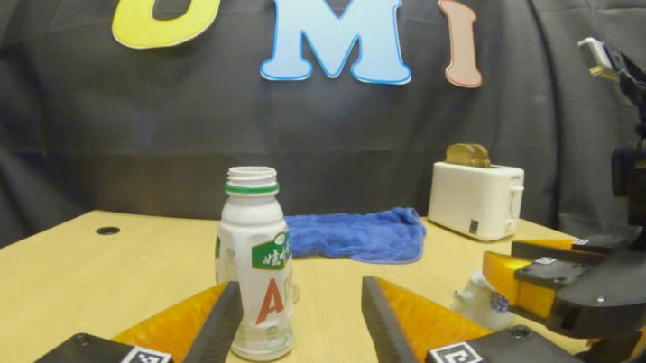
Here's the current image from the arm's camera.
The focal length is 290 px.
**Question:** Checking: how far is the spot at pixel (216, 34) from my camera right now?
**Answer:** The spot at pixel (216, 34) sits about 581 mm away.

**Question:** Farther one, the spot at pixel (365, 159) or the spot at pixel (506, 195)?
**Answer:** Looks like the spot at pixel (365, 159).

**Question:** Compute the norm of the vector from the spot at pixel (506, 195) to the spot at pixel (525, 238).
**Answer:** roughly 139 mm

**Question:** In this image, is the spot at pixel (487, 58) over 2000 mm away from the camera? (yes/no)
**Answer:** No.

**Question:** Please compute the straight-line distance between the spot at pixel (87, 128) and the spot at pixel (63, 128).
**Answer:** Close to 99 mm.

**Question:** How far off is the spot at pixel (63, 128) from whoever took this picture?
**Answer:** 545 mm from the camera.

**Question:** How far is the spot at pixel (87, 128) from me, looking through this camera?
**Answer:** The spot at pixel (87, 128) sits about 562 mm away.

